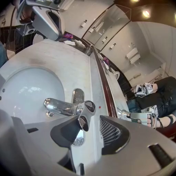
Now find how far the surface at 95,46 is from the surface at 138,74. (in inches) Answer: It comes to 56.3in.
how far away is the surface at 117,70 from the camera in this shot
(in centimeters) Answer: Depth: 148.3cm.
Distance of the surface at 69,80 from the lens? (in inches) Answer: It's about 11.6in away.
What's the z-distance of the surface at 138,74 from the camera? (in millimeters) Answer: Close to 1103mm.
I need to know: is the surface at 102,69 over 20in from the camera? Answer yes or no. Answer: no
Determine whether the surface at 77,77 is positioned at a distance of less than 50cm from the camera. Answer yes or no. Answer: yes
